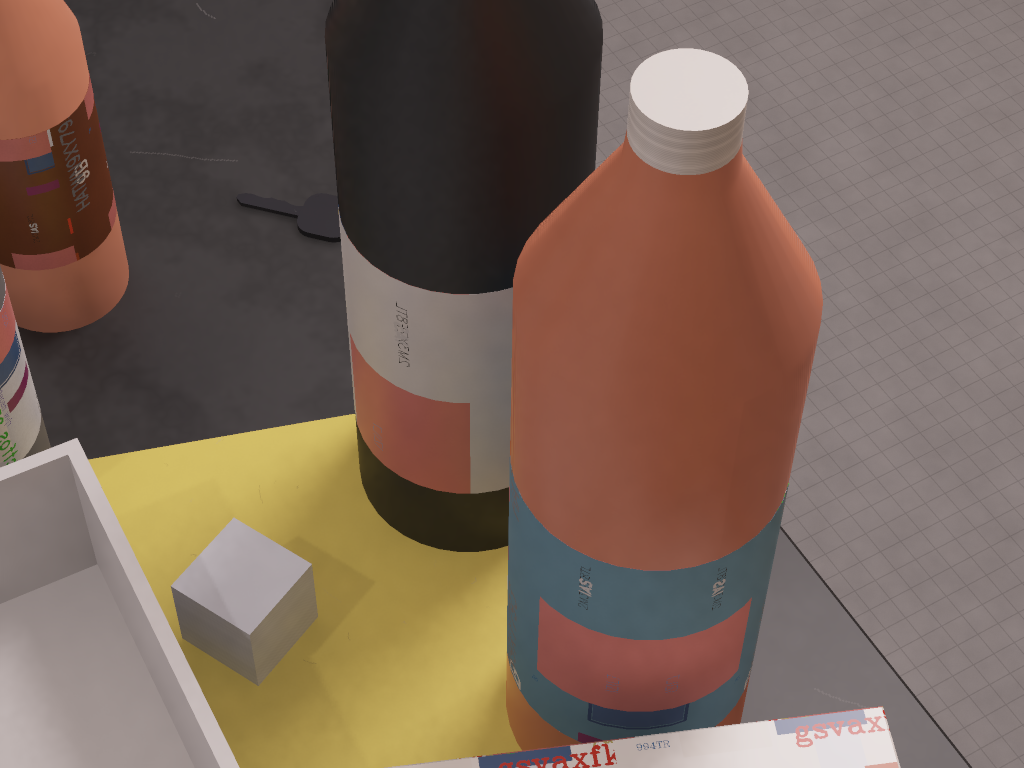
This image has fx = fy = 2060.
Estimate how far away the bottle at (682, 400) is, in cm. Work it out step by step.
Actual size ≈ 8.5 cm
Edges: (511, 397), (804, 403)
Apparent size = sqrt((804 - 511)^2 + (403 - 397)^2) = 293 px
Depth = focal length * actual size / apparent size = 2060 * 8.5 / 293 = 59.8 cm
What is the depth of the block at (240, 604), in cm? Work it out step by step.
Actual size ≈ 5.2 cm
Edges: (202, 650), (288, 550)
Apparent size = sqrt((288 - 202)^2 + (650 - 550)^2) = 132 px
Depth = focal length * actual size / apparent size = 2060 * 5.2 / 132 = 81.2 cm
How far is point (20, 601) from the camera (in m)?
0.788
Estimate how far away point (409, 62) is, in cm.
61.9
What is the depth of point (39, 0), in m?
0.760
